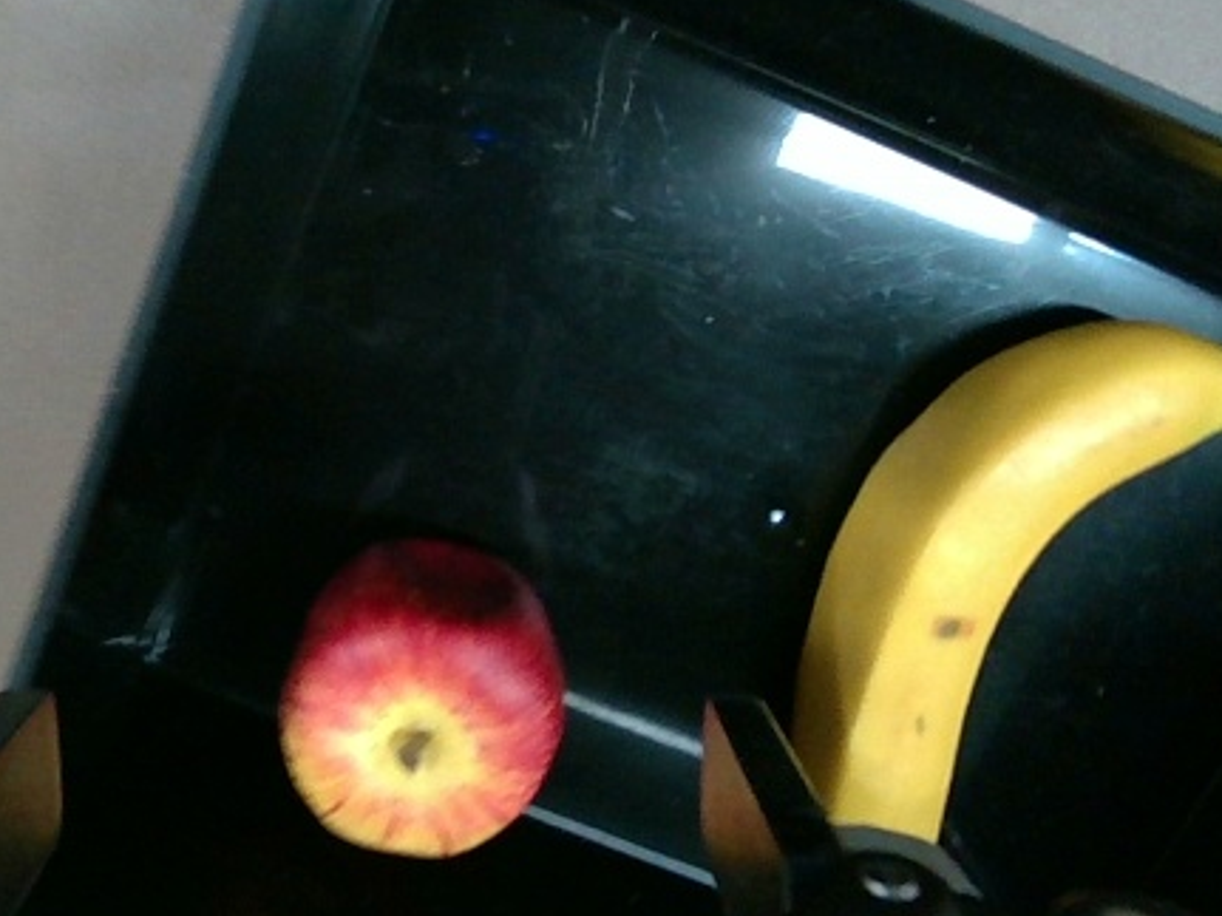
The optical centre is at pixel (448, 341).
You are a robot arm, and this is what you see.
(1) In the camera's frame, with x right, y down, z forward, what is the (x, y, z) position of the banana in inches?
Solution: (5.9, 0.7, 10.3)
(2) quick one: x, y, z of the small red apple from the camera in inches? axes x right, y down, z forward.
Solution: (-0.2, 3.2, 9.8)
